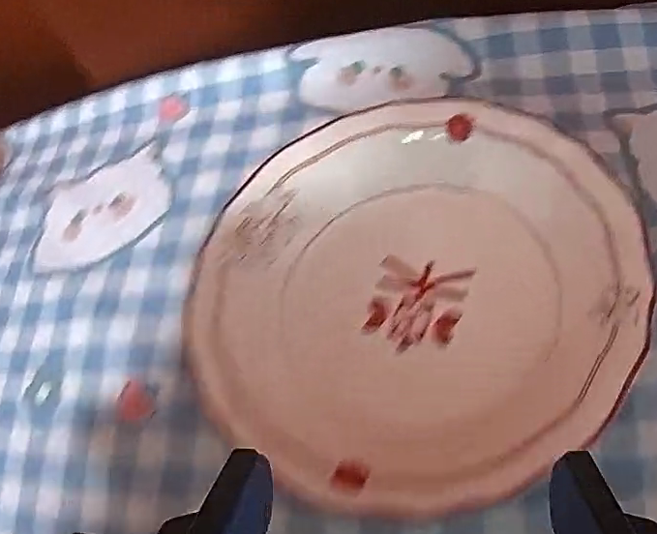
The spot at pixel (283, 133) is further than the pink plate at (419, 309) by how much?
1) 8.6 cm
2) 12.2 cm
1) 8.6 cm
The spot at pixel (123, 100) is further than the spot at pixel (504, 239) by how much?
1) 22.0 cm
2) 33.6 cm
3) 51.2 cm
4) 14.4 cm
4) 14.4 cm
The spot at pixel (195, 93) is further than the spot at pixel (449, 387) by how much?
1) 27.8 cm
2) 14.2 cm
2) 14.2 cm
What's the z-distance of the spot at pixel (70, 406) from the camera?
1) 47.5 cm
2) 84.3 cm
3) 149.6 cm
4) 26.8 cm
4) 26.8 cm
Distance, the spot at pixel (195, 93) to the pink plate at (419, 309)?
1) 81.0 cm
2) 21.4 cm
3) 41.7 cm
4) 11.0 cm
2) 21.4 cm
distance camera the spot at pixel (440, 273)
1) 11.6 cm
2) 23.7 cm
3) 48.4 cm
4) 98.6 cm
2) 23.7 cm
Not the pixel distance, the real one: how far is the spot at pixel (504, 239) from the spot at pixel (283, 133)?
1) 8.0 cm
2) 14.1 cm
2) 14.1 cm
